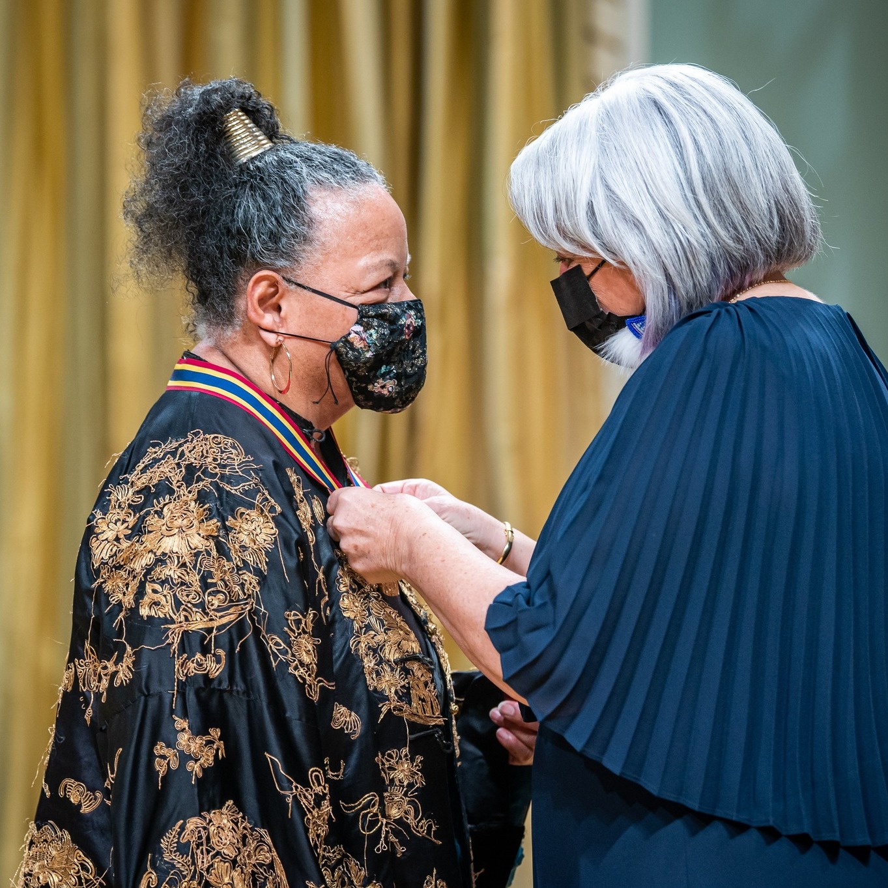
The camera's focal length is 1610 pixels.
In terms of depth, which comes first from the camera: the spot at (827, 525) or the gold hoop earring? The spot at (827, 525)
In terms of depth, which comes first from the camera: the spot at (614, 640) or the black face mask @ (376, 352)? The spot at (614, 640)
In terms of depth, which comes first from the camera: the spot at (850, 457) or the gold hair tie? The spot at (850, 457)
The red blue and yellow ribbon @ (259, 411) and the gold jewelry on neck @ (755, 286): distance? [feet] 1.4 ft
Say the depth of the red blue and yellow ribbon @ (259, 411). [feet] 4.5 ft
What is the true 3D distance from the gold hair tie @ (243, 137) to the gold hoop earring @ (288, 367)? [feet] 0.7 ft
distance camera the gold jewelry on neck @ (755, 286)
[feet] 4.1 ft
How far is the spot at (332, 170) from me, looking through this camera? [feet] 4.6 ft
